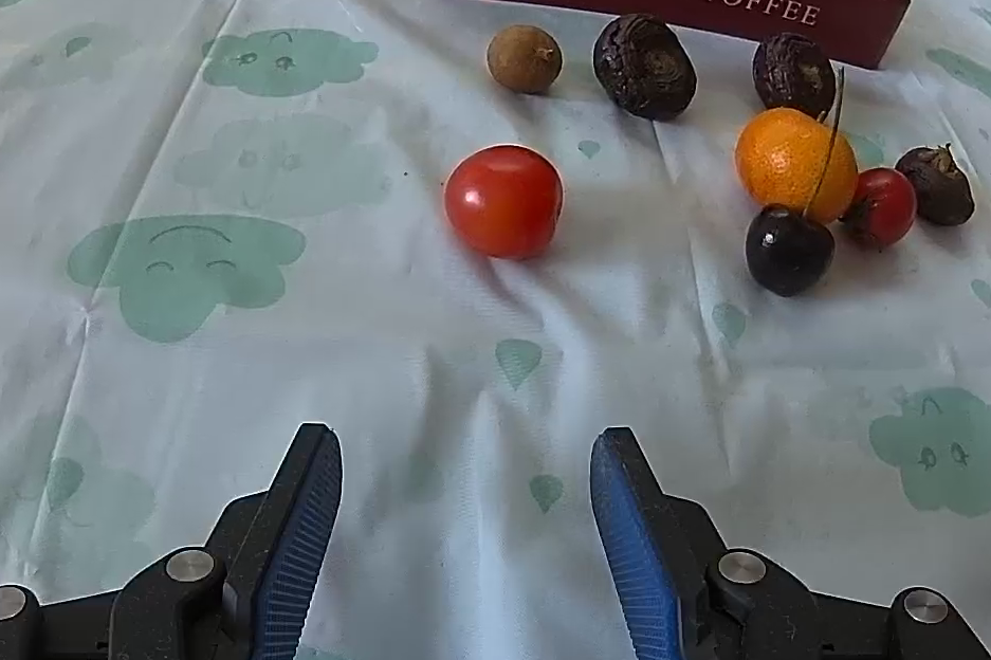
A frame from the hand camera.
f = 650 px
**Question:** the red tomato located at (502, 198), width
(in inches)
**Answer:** 1.2

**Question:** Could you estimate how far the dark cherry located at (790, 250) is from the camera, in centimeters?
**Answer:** 16.8

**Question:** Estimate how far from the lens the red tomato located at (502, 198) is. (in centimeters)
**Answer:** 16.4

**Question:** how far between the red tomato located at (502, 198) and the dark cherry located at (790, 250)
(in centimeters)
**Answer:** 8.4

